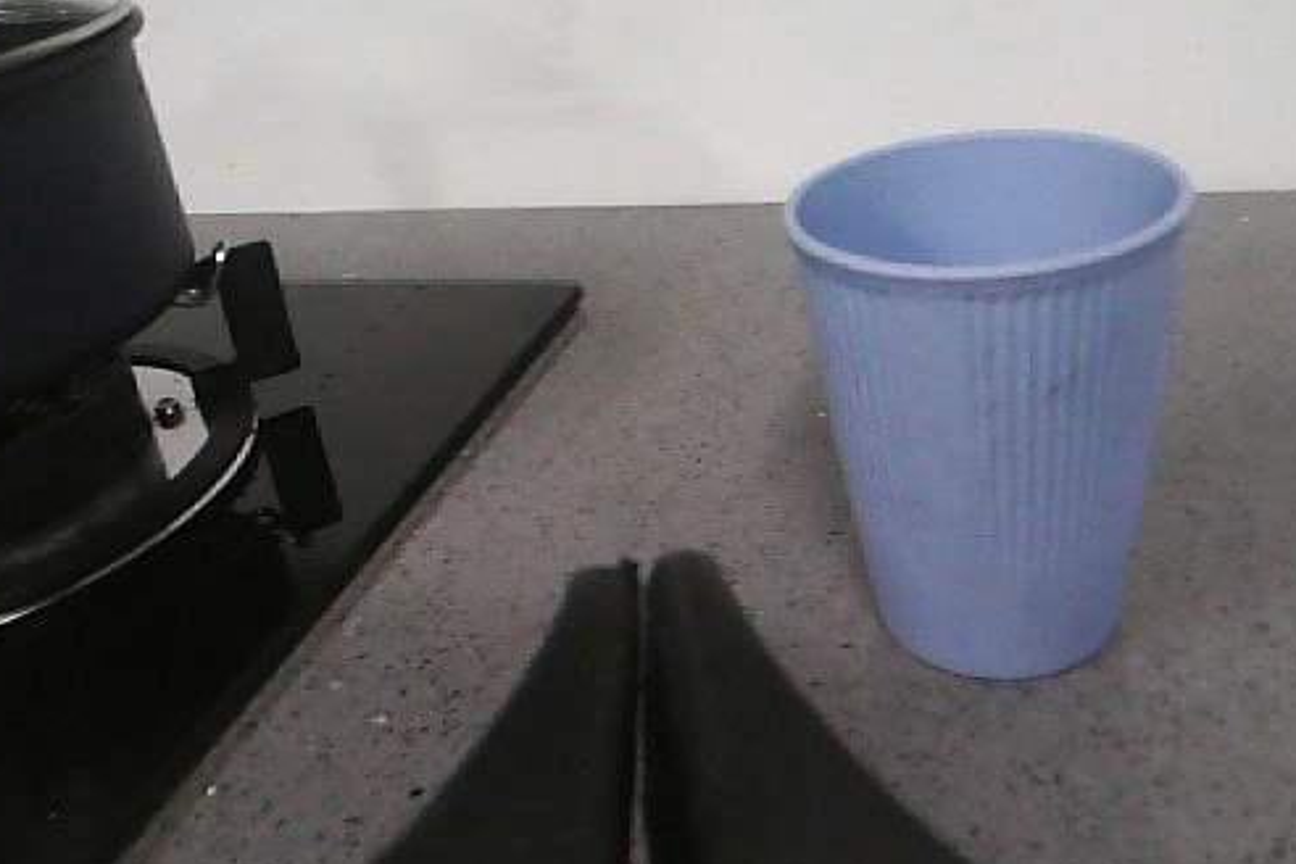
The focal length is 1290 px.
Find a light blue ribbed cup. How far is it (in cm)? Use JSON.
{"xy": [991, 272], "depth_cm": 23.3}
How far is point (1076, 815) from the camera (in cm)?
25.2
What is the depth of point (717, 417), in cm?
41.7
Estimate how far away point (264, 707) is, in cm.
31.7
